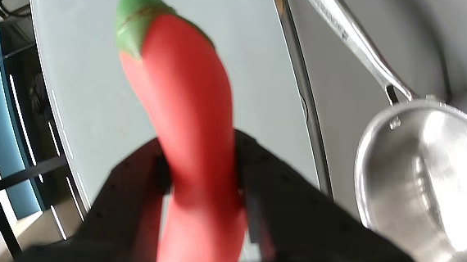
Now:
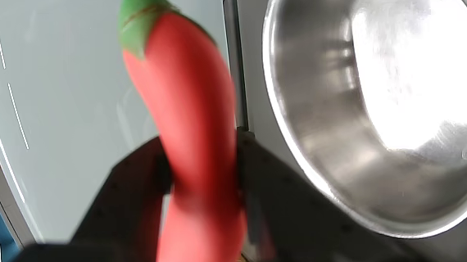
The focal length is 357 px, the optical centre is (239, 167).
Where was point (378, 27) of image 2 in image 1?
[443, 153]
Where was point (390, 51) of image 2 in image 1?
[453, 172]
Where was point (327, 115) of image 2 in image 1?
[409, 232]
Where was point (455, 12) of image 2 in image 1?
out of view
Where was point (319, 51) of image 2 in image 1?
[399, 182]
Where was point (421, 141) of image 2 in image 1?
out of view
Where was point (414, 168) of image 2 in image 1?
out of view
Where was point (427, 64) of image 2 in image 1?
out of view
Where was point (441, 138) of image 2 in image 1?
out of view
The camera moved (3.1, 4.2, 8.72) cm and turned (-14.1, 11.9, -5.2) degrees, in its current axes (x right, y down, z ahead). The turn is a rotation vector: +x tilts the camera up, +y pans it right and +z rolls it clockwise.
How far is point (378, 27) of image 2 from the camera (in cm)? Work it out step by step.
Same point in image 1: (443, 153)
Lens distortion: too large to triangulate
Estimated depth ≈ 27.9 cm
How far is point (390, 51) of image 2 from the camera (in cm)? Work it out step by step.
Same point in image 1: (453, 172)
Lens distortion: too large to triangulate
Estimated depth ≈ 28.2 cm
